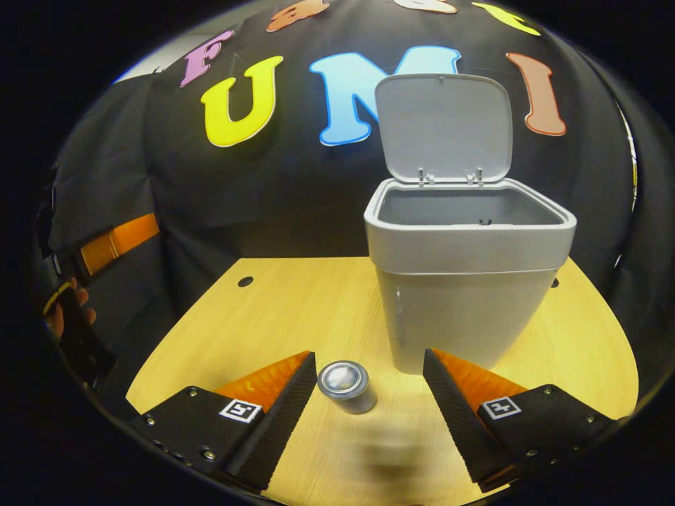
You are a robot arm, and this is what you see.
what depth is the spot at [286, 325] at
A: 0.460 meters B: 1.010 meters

A

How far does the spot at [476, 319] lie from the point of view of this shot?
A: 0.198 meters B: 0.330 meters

A

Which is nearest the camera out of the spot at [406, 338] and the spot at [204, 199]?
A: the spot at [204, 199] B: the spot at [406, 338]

B

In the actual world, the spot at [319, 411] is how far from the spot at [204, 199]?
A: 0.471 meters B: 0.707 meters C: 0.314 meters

B

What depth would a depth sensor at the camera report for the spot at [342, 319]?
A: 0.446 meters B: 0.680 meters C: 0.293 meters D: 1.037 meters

A

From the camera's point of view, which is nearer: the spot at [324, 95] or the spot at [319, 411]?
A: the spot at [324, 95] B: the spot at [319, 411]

B

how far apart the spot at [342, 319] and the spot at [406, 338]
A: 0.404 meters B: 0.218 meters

B

